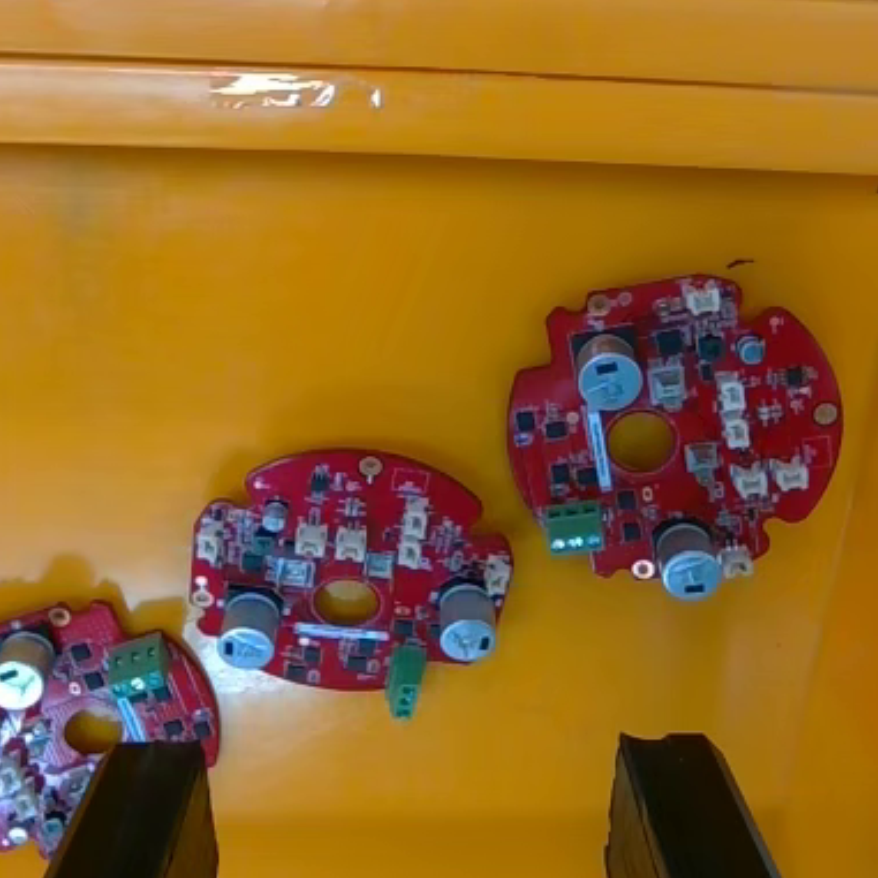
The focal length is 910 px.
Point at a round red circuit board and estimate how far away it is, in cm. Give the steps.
Position in the image: (399, 538)
Edge pixels: (192, 570), (510, 570)
Size in the image = 510 - 192 = 318 px
Real size ≈ 9.2 cm
Depth = focal length * real size / size in the image = 910 * 9.2 / 318 = 26.3 cm
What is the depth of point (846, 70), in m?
0.168
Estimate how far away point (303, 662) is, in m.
0.278
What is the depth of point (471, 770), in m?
0.302
